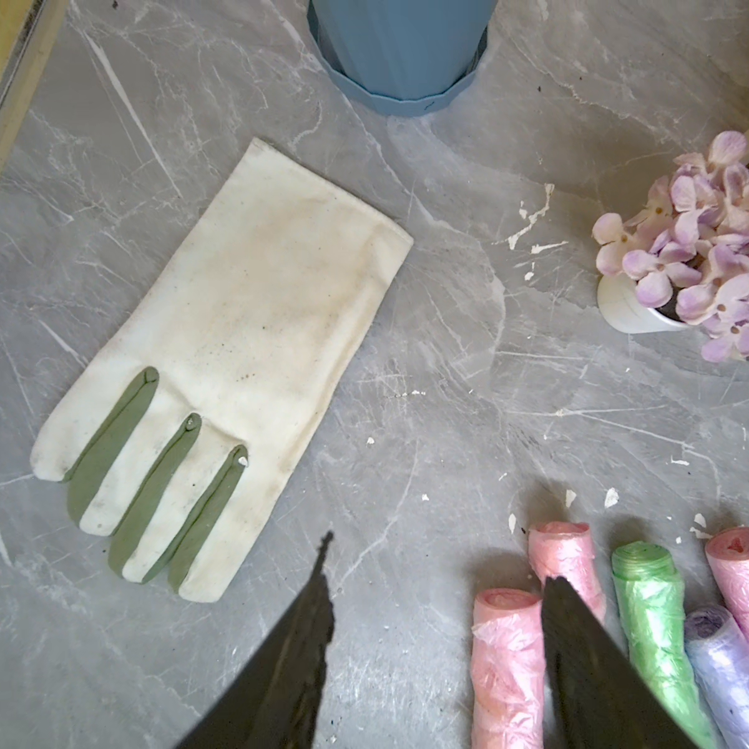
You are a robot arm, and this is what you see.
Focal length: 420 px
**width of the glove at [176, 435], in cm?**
13.2

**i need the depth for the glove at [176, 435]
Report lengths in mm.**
253

